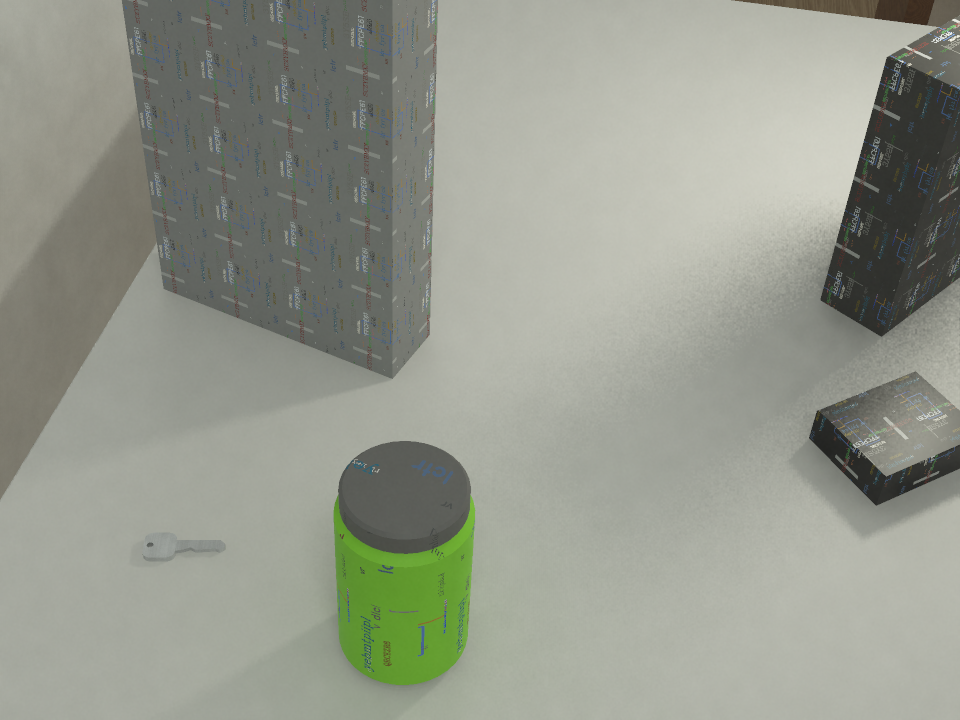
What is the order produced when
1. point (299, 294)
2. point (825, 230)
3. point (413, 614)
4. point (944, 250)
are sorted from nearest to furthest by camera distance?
1. point (413, 614)
2. point (299, 294)
3. point (944, 250)
4. point (825, 230)

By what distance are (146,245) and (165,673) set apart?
2.338 feet

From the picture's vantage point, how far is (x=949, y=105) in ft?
2.885

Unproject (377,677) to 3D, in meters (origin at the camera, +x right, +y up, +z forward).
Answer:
(-0.057, -0.176, 0.762)

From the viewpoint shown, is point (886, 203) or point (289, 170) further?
point (886, 203)

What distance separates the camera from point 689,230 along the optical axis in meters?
1.097

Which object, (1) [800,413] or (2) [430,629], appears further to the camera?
(1) [800,413]

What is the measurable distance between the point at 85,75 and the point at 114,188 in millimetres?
133

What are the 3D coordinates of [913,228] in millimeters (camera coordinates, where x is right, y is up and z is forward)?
(298, 90, 944)

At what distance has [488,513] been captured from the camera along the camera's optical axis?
2.843ft

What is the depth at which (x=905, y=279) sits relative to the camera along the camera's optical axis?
980 millimetres

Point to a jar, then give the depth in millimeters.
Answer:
(403, 561), 694 millimeters

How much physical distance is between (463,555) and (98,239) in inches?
27.25

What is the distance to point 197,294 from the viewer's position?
0.999 metres

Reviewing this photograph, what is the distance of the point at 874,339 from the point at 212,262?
1.586 feet

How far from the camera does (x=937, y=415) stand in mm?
911

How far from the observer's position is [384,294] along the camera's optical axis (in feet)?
2.970

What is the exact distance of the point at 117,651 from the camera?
30.64 inches

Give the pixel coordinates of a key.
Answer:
[172, 546]
